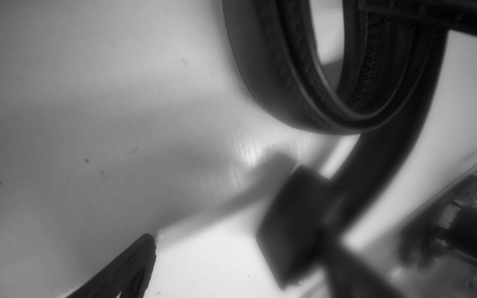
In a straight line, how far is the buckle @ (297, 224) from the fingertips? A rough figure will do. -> 4cm
